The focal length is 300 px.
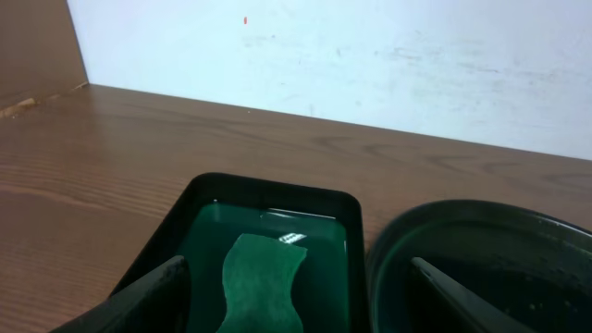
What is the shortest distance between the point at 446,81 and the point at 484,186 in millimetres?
199

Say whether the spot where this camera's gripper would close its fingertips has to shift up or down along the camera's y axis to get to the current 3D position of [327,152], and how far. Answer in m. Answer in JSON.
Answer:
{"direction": "up", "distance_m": 0.059}

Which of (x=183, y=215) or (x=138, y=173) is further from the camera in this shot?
(x=138, y=173)

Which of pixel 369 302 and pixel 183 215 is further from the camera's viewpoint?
pixel 183 215

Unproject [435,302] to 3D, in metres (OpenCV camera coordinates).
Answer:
(0.035, 0.035, 0.077)

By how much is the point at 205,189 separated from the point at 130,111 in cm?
32.6

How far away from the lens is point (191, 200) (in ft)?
1.097

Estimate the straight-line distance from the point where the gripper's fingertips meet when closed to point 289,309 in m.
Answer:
0.152

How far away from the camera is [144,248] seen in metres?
0.253

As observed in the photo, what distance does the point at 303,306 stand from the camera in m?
0.260

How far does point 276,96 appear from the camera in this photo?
593 mm

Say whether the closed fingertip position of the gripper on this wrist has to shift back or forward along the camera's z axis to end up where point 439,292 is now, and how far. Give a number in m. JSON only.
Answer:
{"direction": "back", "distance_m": 0.020}

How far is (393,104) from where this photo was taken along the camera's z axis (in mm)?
571

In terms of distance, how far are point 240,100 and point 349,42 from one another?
237 mm

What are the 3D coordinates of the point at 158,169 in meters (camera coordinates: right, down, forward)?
(-0.194, 0.003, 0.414)

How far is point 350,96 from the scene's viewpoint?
0.573 m

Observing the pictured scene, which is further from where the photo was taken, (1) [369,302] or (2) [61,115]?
(2) [61,115]

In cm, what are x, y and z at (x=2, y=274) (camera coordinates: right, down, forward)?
(-25.9, 9.3, 26.0)

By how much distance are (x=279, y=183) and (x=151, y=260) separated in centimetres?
15.1

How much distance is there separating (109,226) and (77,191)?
85 mm

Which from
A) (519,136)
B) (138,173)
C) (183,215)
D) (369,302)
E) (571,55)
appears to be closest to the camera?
(369,302)

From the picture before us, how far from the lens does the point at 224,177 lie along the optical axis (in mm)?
347

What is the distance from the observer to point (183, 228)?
1.036 ft

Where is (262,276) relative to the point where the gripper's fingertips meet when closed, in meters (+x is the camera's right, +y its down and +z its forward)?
(-0.030, 0.057, 0.155)

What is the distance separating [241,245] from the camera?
27.5 cm

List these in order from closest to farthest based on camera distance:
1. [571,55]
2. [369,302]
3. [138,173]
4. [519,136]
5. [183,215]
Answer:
[369,302], [183,215], [138,173], [571,55], [519,136]

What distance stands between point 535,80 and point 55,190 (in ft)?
2.452
